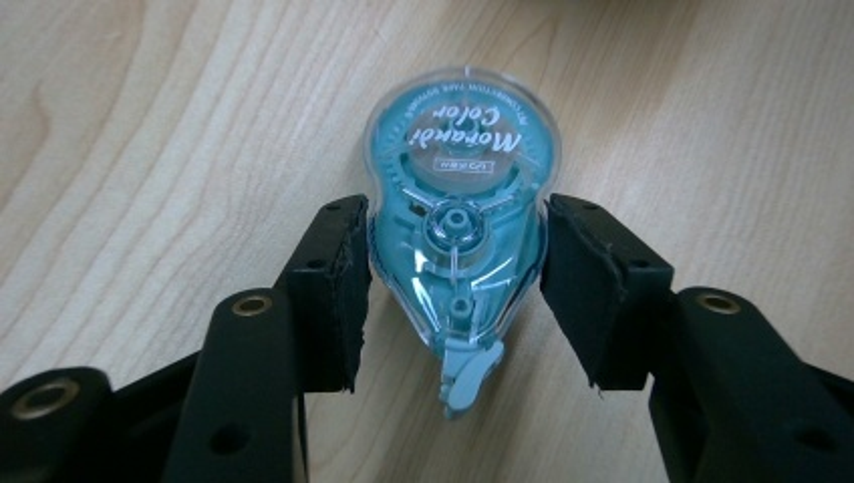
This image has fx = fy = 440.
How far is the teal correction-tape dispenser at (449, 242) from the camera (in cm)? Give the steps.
Real size ≈ 3.9 cm
Edges: (369, 242), (544, 242)
Size in pixels = 544 - 369 = 175 px
Depth = focal length · real size / size in pixels = 440 · 3.9 / 175 = 9.8 cm
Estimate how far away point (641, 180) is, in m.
0.131
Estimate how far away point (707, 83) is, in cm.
13.9
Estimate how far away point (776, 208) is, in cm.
13.0
